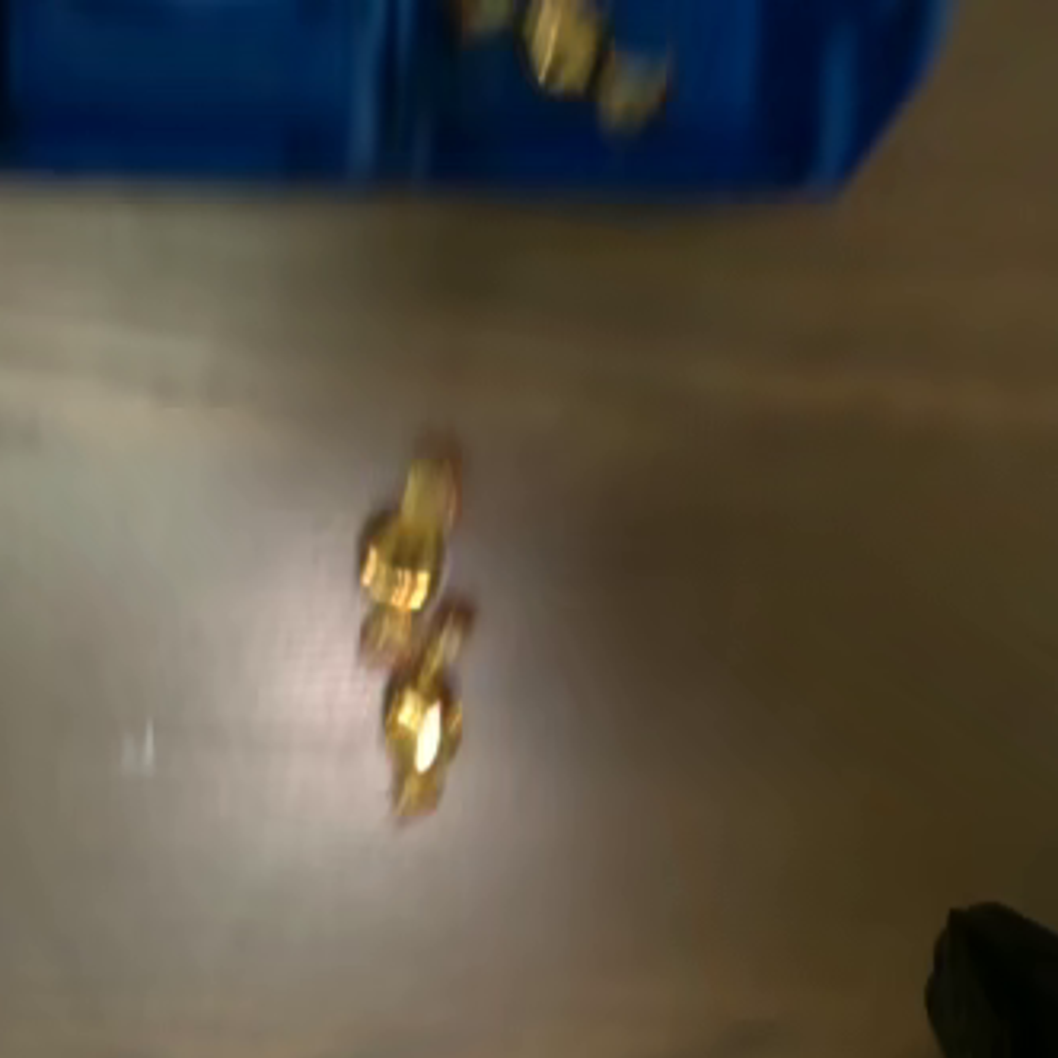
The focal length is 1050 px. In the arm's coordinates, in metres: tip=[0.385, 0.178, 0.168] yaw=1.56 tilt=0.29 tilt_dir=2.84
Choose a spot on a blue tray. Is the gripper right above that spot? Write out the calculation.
Blue tray: pixel (202, 90)
Where the gripper would land: (407, 556)
Offset right in the image: about -0.048 m
Offset up in the image: about 0.108 m
Image right, in the arm's axes = (cos(yaw), sin(yaw)) = (cos(1.56), sin(1.56)) = (0.011, 1.000)
Image up, in the arm's axes = (-sin(yaw), cos(yaw)) = (-1.000, 0.011)
Move = offset right * image right + offset up * image up = -0.048 * (0.011, 1.000) + 0.108 * (-1.000, 0.011) = (-0.109, -0.047) m
Goal = tip + move = (0.385, 0.178) + (-0.109, -0.047) = (0.276, 0.131) m
Length of the move = sqrt((-0.109)^2 + (-0.047)^2) = 0.119 m
Lined up (within 0.02 m)? 0.119 >= 0.02, so no
